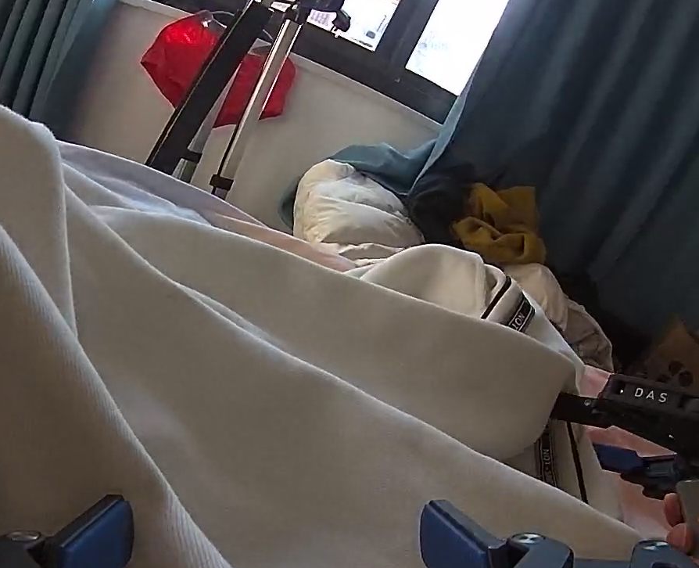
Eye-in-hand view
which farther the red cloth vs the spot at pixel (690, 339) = spot at pixel (690, 339)
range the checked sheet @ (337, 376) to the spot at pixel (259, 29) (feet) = Not found
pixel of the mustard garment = (500, 227)
